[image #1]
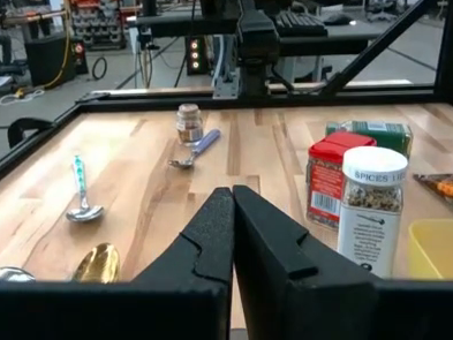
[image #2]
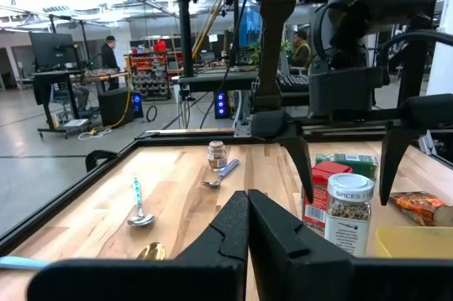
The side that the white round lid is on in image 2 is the right.
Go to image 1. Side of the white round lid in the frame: right.
